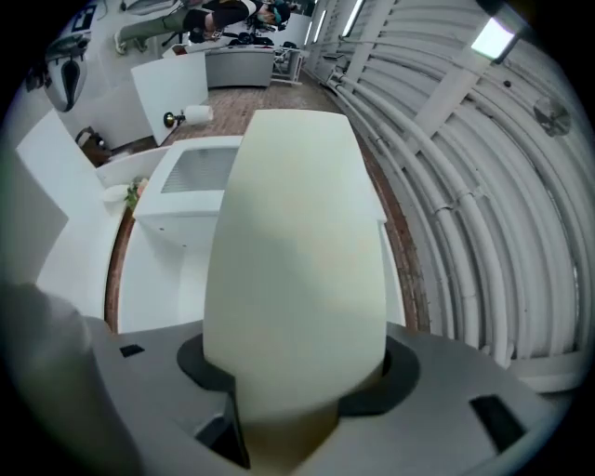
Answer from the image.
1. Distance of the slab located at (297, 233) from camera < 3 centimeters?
No
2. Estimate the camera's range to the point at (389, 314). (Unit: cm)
About 30 centimeters
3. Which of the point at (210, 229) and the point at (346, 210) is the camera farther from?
The point at (210, 229)
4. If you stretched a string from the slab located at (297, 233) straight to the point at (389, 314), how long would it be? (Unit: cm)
About 39 centimeters
